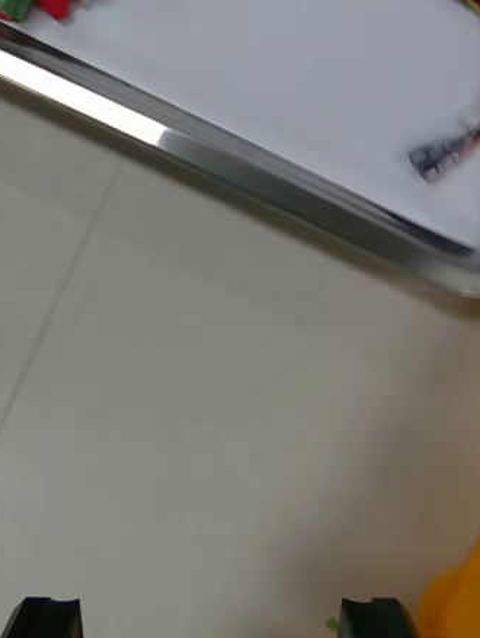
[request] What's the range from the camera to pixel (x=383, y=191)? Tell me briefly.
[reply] It's 0.260m away.
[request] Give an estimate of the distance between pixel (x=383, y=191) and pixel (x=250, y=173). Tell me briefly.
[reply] I get 0.060m.
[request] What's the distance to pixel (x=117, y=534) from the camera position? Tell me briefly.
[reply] Maybe 0.275m.
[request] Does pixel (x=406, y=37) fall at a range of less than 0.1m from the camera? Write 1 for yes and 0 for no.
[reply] 0
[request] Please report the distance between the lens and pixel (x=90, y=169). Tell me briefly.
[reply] Close to 0.262m.
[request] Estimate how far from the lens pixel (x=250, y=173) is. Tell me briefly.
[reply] The depth is 0.252m.
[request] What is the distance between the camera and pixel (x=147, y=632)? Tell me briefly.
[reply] 0.279m or so.
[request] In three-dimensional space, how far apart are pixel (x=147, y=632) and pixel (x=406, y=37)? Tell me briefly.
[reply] Around 0.304m, point to point.
